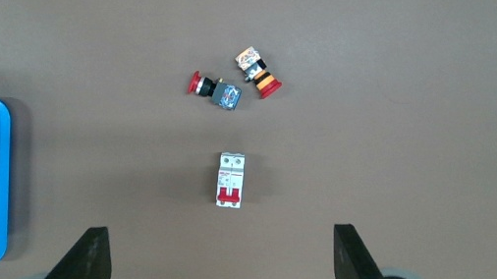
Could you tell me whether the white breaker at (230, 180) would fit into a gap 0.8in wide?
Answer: no
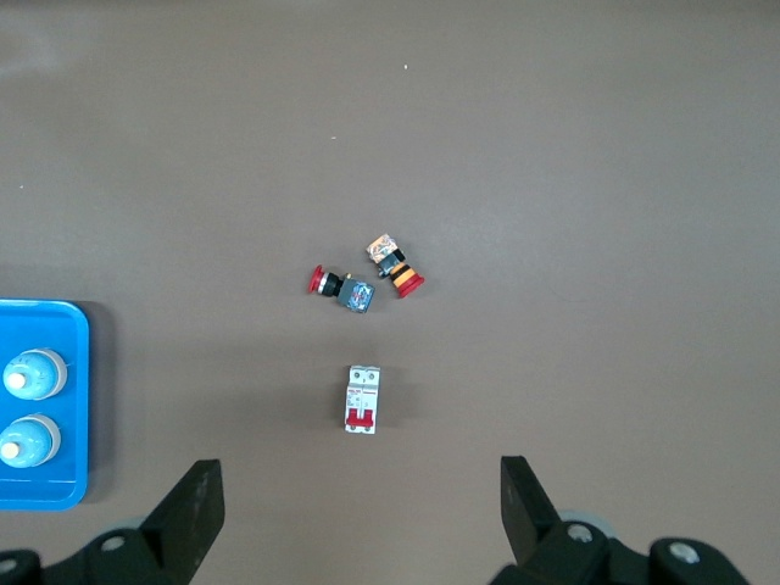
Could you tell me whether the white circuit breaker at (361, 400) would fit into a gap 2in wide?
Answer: yes
